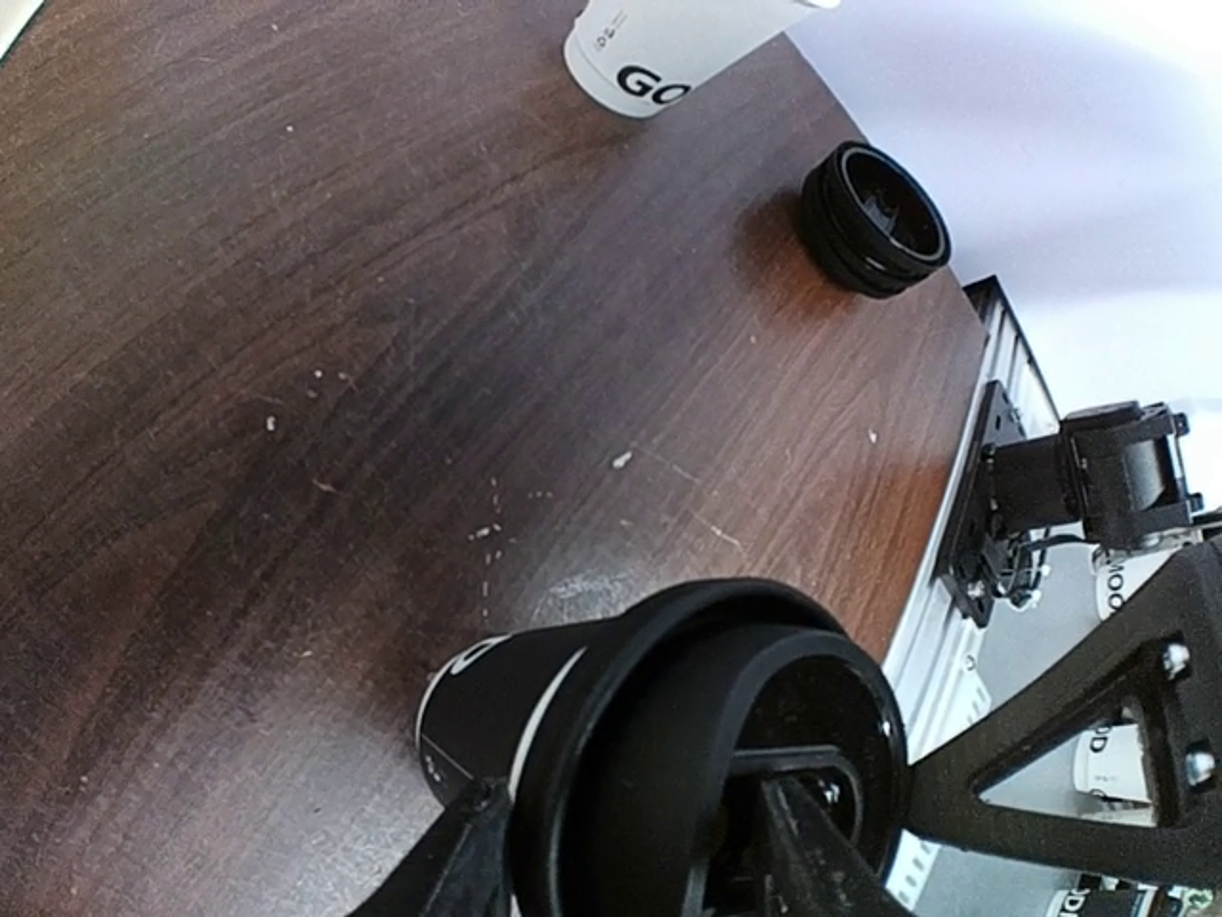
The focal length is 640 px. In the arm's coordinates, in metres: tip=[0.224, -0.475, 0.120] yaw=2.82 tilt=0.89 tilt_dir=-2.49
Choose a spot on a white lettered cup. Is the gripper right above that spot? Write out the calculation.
White lettered cup: at (659, 48)
Where the gripper would land: (635, 810)
Gap right in the picture: about 0.048 m
Gap up in the picture: about 0.264 m
Picture right, in the arm's axes = (cos(yaw), sin(yaw)) = (cos(2.82), sin(2.82)) = (-0.949, 0.316)
Picture up, in the arm's axes = (-sin(yaw), cos(yaw)) = (-0.316, -0.949)
Move = gap right * picture right + gap up * picture up = 0.048 * (-0.949, 0.316) + 0.264 * (-0.316, -0.949) = (-0.129, -0.235) m
Goal = tip + move = (0.224, -0.475) + (-0.129, -0.235) = (0.095, -0.710) m
Length of the move = sqrt((-0.129)^2 + (-0.235)^2) = 0.268 m
Lined up (within 0.02 m)? 0.268 >= 0.02, so no
